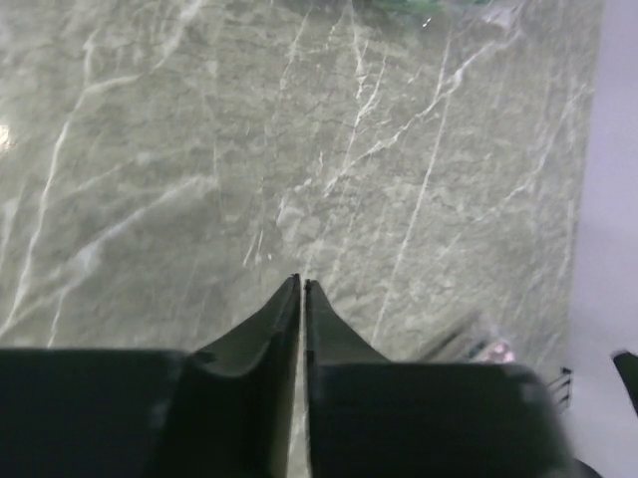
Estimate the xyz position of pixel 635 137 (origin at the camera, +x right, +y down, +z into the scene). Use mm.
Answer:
(495, -162, 601)

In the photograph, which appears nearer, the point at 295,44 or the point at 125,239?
the point at 125,239

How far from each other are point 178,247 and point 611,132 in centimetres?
69.7

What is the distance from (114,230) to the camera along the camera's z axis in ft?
0.757

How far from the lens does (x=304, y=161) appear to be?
30.6 centimetres

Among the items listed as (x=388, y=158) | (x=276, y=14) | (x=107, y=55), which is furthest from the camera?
(x=388, y=158)

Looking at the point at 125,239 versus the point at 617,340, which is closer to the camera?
the point at 125,239

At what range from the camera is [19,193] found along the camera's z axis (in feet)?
0.662

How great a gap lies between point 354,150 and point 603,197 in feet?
1.741

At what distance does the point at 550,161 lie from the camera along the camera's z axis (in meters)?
0.559

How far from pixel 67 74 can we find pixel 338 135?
19.1 centimetres

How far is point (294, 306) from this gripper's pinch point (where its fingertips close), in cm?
3.3

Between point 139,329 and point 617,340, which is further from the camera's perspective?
point 617,340

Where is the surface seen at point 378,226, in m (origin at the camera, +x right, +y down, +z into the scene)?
(0.056, -0.014, 0.363)

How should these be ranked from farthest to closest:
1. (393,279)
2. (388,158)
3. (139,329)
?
(393,279)
(388,158)
(139,329)

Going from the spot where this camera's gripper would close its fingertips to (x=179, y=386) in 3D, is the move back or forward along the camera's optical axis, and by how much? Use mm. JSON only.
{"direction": "back", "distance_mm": 117}

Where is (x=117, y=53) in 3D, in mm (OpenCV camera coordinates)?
(-114, -108, 221)

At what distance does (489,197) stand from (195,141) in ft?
1.187

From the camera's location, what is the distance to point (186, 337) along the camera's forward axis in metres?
0.265

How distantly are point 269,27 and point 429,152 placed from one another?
0.199m

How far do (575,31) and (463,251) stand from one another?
391 millimetres

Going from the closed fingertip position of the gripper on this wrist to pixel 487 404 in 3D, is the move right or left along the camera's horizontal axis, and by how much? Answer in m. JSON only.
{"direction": "right", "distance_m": 0.020}

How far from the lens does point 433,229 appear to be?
1.351 feet

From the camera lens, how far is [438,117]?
0.396 m

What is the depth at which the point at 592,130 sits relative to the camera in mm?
638

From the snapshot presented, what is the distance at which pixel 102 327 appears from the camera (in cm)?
23.3

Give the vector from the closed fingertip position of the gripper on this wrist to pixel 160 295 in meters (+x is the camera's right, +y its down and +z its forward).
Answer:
(-0.096, 0.017, 0.103)
